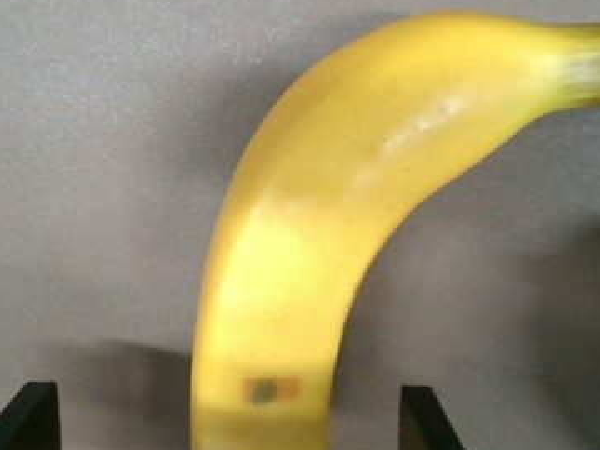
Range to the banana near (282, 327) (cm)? 13.6 centimetres
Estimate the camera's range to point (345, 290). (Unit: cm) 13.8 centimetres
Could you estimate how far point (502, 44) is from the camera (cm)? 13.3 centimetres
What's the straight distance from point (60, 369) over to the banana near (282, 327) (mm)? 79 millimetres
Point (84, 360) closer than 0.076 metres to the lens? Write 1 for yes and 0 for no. 0
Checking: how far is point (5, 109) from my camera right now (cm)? 16.6 centimetres
